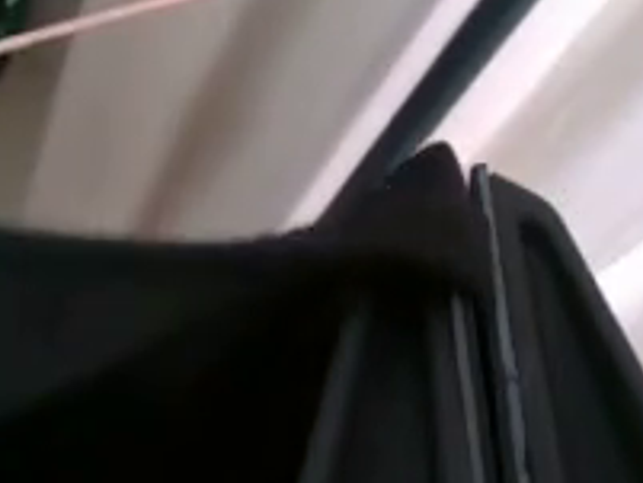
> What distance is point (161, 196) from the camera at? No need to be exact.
94 cm
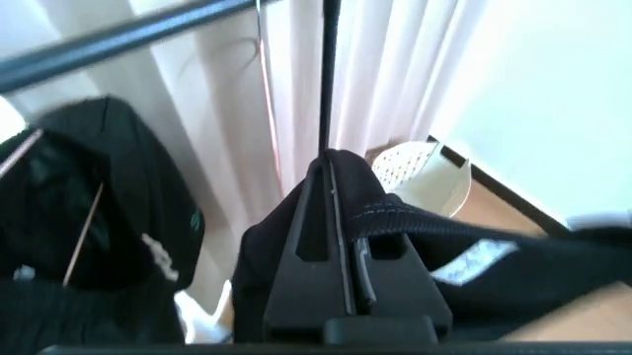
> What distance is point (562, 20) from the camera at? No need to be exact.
103 cm
